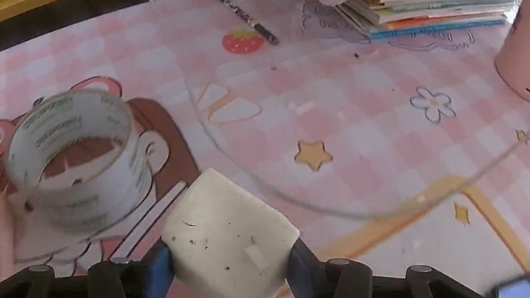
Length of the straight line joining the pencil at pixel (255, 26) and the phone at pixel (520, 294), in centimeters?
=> 31.0
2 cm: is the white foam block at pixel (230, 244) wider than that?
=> Yes.
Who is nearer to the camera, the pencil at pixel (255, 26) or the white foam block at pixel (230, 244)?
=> white foam block
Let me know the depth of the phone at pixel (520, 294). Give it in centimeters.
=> 16.2
